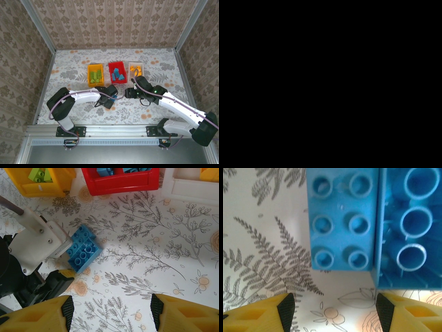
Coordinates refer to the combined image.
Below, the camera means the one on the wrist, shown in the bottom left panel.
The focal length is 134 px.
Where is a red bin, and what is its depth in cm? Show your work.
Location: (119, 183)
Edges: (85, 182), (158, 182)
Apparent size = 158 − 85 = 73 px
Actual size ≈ 12.0 cm
Distance = focal length × actual size / apparent size = 134 × 12.0 / 73 = 22.0 cm
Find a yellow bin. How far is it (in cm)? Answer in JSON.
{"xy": [37, 190], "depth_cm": 28.3}
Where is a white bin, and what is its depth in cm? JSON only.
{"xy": [195, 190], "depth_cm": 17.7}
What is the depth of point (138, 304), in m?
0.228
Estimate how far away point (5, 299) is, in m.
0.343
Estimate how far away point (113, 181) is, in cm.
21.7
